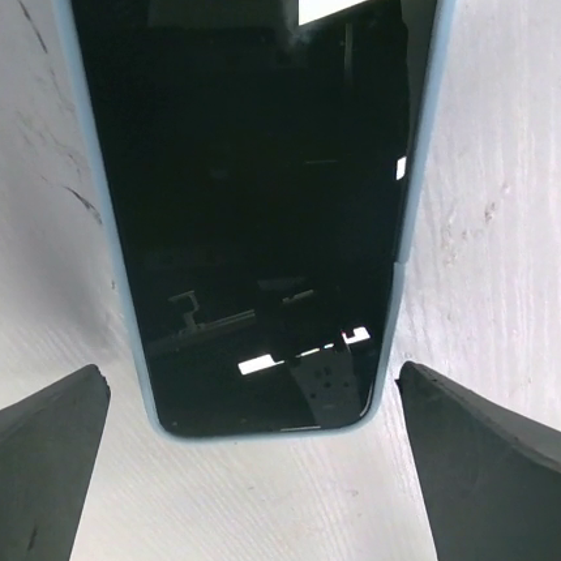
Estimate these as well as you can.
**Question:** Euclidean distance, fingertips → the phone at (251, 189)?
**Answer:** 0.06 m

